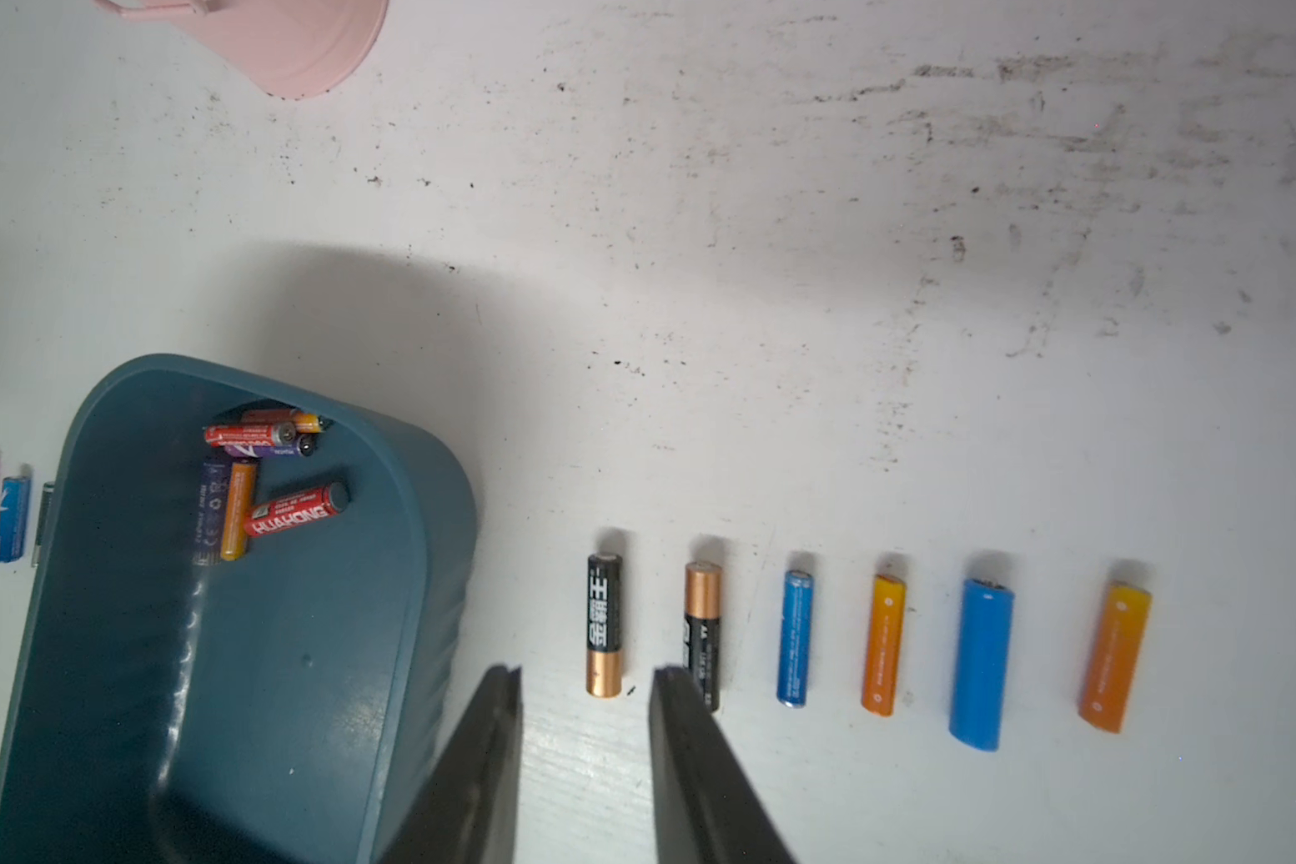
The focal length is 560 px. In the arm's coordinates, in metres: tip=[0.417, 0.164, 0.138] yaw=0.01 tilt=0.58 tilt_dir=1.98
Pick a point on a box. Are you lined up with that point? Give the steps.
Box: at (253, 704)
Where the gripper would land: (656, 540)
Offset right in the image ~ -0.188 m
Offset up in the image ~ -0.081 m
Image right, in the arm's axes = (cos(yaw), sin(yaw)) = (cos(0.01), sin(0.01)) = (1.000, 0.010)
Image up, in the arm's axes = (-sin(yaw), cos(yaw)) = (-0.010, 1.000)
Move = offset right * image right + offset up * image up = -0.188 * (1.000, 0.010) + (-0.081) * (-0.010, 1.000) = (-0.187, -0.083) m
New position = tip + move = (0.417, 0.164) + (-0.187, -0.083) = (0.230, 0.081) m
Length of the move = sqrt((-0.187)**2 + (-0.083)**2) = 0.205 m
Lined up (within 0.02 m)? 0.205 >= 0.02, so no
